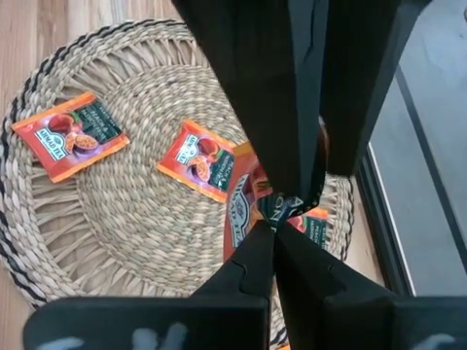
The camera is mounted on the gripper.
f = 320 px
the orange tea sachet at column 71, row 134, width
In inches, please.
2.9 inches

